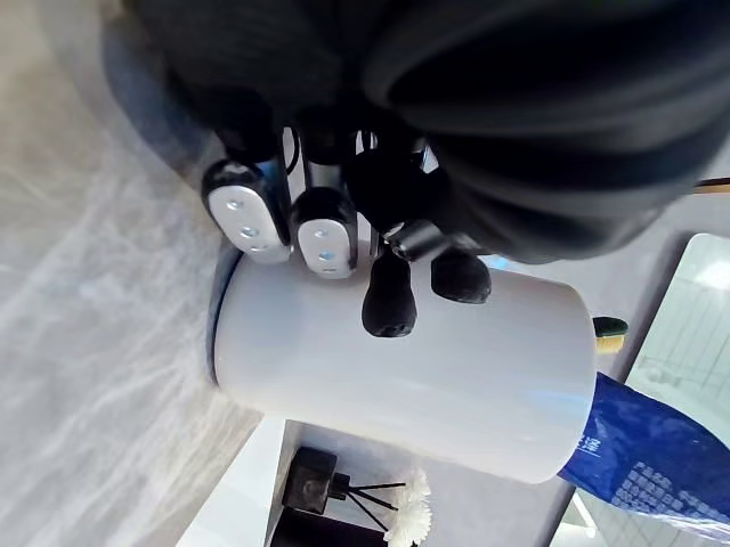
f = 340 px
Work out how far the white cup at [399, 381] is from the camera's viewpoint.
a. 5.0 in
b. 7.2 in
a
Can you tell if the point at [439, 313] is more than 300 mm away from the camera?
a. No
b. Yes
a
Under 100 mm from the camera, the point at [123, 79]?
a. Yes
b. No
a
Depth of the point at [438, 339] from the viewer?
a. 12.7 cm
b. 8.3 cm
a
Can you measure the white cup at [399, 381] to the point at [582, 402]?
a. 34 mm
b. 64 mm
b
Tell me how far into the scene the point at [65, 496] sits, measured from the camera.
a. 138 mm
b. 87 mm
b
